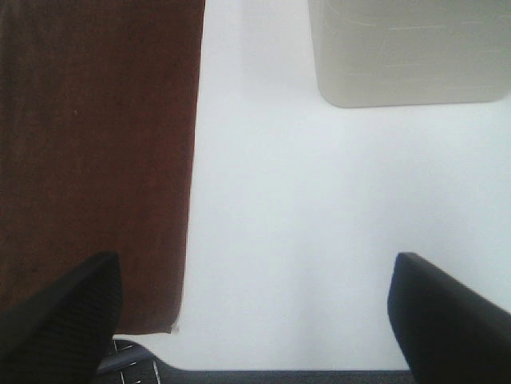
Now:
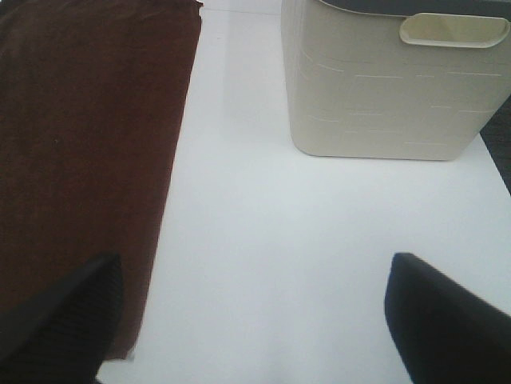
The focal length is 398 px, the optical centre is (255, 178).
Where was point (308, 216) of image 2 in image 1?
[338, 179]
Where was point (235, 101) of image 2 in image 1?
[255, 47]
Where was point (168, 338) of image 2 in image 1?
[208, 312]
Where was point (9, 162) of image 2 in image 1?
[33, 140]
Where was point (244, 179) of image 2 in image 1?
[270, 142]
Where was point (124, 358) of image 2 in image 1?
[168, 331]
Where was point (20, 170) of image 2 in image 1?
[46, 149]
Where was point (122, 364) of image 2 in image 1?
[167, 336]
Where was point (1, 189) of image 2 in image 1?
[32, 170]
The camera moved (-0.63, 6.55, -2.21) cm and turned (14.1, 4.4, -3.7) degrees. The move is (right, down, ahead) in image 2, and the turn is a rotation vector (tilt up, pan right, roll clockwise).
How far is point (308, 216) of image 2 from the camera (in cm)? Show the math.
Match in image 1: (338, 179)
Lens distortion: small
Without the rotation = (338, 179) rotated by (-14.1, -4.4, 3.7) degrees = (305, 283)
Shift in y = 283 - 216 = 67 px
Pixels from centre = 283 - 178 = 105 px
Depth = (focal length · move down - pixels from centre · move ahead) / shift = (398 · 6.55 - 105 · (-2.21)) / 67 = (2606.9 - (-232.05)) / 67 = 2838.95 / 67 = 42.4 cm
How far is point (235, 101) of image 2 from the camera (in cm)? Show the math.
Match in image 1: (255, 47)
Lens distortion: small
Without the rotation = (255, 47) rotated by (-14.1, -4.4, 3.7) degrees = (230, 148)
Shift in y = 148 - 101 = 47 px
Pixels from centre = 148 - 178 = -30 px
Depth = (focal length · move down - pixels from centre · move ahead) / shift = (398 · 6.55 - (-30) · (-2.21)) / 47 = (2606.9 - 66.3) / 47 = 2540.6 / 47 = 54.1 cm
